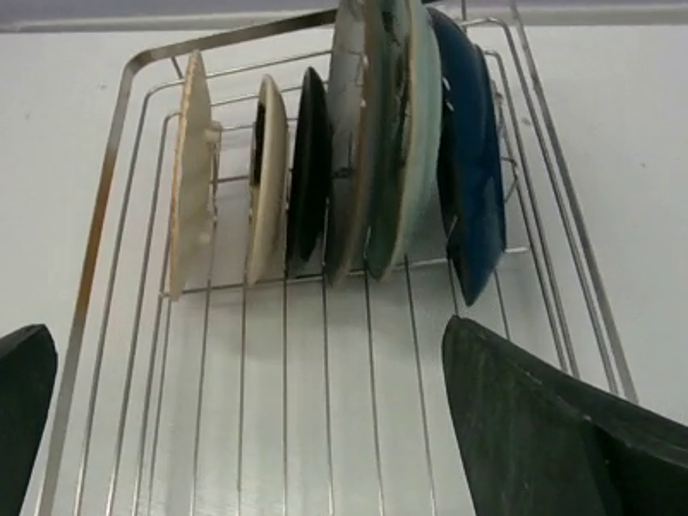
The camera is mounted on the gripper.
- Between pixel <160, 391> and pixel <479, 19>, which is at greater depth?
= pixel <479, 19>
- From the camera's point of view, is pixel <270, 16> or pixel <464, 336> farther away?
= pixel <270, 16>
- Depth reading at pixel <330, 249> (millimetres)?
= 433
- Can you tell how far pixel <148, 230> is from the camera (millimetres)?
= 573
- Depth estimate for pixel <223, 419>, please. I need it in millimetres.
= 467
